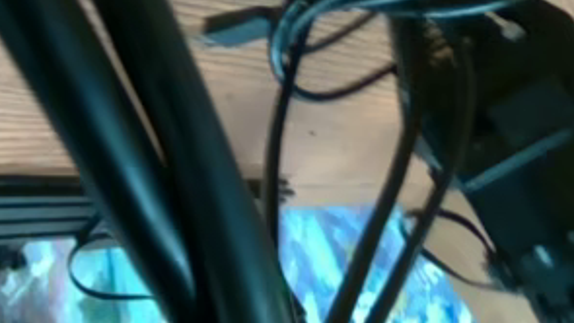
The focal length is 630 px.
> What distance is there between the spot at pixel column 45, row 281 and the spot at pixel column 316, row 275, in metres?
approximately 0.87 meters
> depth of the spot at pixel column 316, row 275
I need it in metres.
approximately 1.20 meters
> Work out how far the spot at pixel column 526, row 248 is from the spot at pixel column 508, row 115. I need it in metres.
approximately 0.05 meters
> Any idea how far the spot at pixel column 547, row 127 is from the spot at pixel column 57, row 302, in metres?
approximately 1.66 meters
> depth of the spot at pixel column 45, row 281 relative to the spot at pixel column 526, row 248, how much more
I need it in metres.
approximately 1.48 meters
